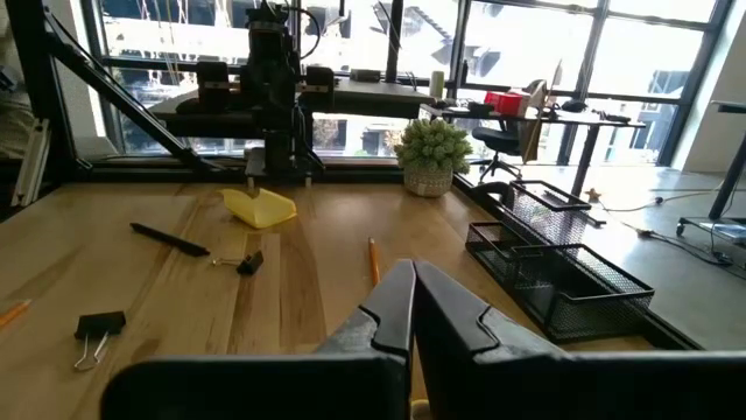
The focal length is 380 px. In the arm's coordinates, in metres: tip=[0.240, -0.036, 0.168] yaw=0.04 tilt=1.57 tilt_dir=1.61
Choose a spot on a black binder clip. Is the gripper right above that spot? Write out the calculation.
Black binder clip: pixel (99, 326)
Going straight down, the gripper lands: below the picture
Gap right in the picture ≈ -0.239 m
Gap up in the picture ≈ 0.172 m
Picture right, in the arm's axes = (cos(yaw), sin(yaw)) = (cos(0.04), sin(0.04)) = (0.999, 0.040)
Picture up, in the arm's axes = (-sin(yaw), cos(yaw)) = (-0.040, 0.999)
Move = gap right × picture right + gap up × picture up = -0.239 × (0.999, 0.040) + 0.172 × (-0.040, 0.999) = (-0.246, 0.162) m
Target = tip + move = (0.240, -0.036) + (-0.246, 0.162) = (-0.006, 0.126) m
Length of the move = √((-0.246)² + 0.162²) = 0.295 m
Lined up (within 0.02 m)? 0.295 ≥ 0.02, so no
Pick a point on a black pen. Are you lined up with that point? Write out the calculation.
Black pen: pixel (190, 249)
Going straight down, the gripper lands: below the picture
Gap right in the picture ≈ -0.232 m
Gap up in the picture ≈ 0.325 m
Picture right, in the arm's axes = (cos(yaw), sin(yaw)) = (cos(0.04), sin(0.04)) = (0.999, 0.040)
Picture up, in the arm's axes = (-sin(yaw), cos(yaw)) = (-0.040, 0.999)
Move = gap right × picture right + gap up × picture up = -0.232 × (0.999, 0.040) + 0.325 × (-0.040, 0.999) = (-0.245, 0.315) m
Target = tip + move = (0.240, -0.036) + (-0.245, 0.315) = (-0.005, 0.279) m
Length of the move = √((-0.245)² + 0.315²) = 0.399 m
Lined up (within 0.02 m)? 0.399 ≥ 0.02, so no
